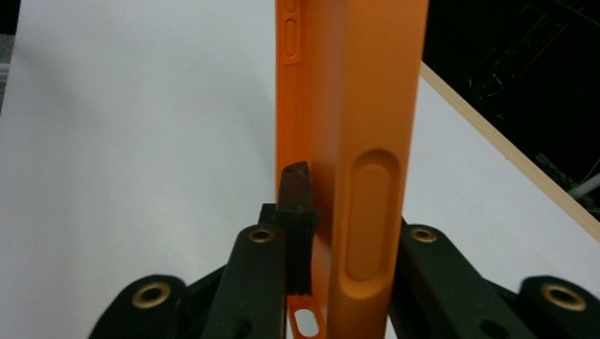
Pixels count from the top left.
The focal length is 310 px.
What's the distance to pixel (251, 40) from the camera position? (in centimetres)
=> The depth is 39.9 cm.
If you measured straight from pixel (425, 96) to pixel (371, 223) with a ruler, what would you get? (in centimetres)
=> Straight line: 43.3 cm.
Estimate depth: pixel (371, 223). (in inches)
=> Looks like 2.4 in.
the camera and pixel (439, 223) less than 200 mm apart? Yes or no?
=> No.
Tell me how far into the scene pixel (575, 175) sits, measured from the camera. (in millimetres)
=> It's 1588 mm away.
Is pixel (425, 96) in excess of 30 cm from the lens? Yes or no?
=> Yes.
